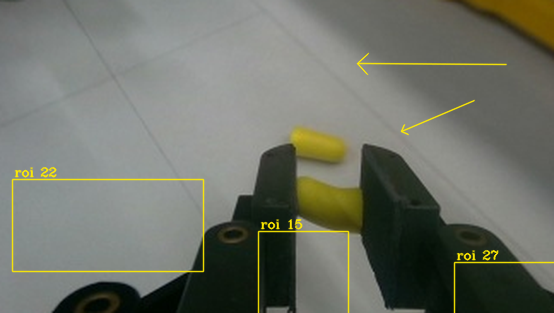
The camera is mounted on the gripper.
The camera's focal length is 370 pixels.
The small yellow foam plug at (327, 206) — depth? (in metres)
0.089 meters.
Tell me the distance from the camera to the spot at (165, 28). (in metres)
0.215 meters.
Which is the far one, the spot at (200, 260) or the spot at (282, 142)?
The spot at (282, 142).
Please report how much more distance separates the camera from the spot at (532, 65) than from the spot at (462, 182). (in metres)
0.035 meters.
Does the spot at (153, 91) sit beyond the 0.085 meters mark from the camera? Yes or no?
Yes.
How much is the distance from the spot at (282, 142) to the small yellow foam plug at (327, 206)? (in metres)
0.085 meters.
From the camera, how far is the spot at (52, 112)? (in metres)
0.184 meters.
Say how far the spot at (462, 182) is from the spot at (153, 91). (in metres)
0.152 meters.
